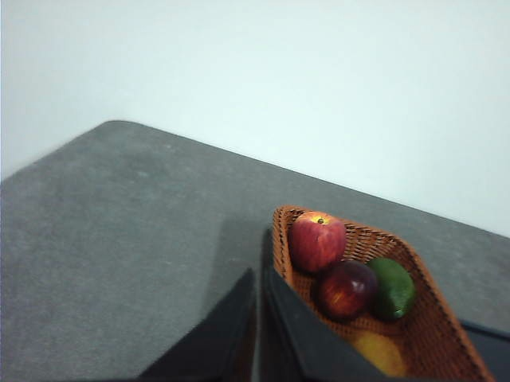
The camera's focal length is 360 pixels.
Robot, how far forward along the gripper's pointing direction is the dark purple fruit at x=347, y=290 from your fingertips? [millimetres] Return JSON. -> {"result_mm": 204}
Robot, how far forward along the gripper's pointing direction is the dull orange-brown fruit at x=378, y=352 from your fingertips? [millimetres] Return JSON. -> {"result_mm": 135}
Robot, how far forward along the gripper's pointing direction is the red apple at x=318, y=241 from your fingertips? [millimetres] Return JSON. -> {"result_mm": 262}
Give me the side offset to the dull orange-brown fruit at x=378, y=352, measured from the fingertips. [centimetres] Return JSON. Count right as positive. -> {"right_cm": 9.8}
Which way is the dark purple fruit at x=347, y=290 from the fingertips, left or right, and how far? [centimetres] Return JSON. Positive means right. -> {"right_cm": 8.6}
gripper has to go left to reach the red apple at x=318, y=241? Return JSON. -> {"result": false}
